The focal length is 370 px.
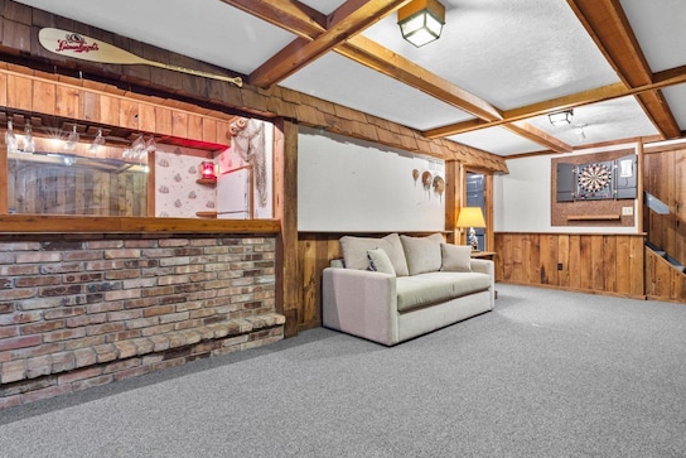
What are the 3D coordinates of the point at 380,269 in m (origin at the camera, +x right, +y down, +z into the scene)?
(0.38, 0.40, 3.67)

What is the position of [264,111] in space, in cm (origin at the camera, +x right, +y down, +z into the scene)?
(-68, -102, 325)

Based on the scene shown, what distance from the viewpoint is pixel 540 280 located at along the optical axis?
6.02 m

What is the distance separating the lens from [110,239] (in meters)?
2.62

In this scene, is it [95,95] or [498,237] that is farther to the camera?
[498,237]

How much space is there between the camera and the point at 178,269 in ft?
9.55

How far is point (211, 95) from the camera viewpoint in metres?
2.88

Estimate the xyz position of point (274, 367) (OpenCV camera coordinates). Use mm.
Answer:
(-488, 994, 2674)

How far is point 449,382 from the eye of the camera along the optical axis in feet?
7.68

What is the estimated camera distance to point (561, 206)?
5.86 meters

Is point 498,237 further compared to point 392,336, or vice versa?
point 498,237

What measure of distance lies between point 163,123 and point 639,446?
15.2 ft

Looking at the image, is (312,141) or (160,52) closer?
(160,52)

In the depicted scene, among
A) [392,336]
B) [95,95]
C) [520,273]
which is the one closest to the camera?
[392,336]

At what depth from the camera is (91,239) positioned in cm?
255

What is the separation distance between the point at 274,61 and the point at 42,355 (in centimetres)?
245

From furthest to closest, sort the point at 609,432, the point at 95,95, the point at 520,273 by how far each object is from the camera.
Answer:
the point at 520,273, the point at 95,95, the point at 609,432

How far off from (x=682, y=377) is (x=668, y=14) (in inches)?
90.4

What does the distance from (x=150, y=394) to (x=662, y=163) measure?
6872 millimetres

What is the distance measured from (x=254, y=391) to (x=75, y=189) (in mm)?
3716

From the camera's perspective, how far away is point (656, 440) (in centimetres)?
167

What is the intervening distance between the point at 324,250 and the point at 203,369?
1623mm

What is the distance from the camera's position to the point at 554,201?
19.5ft
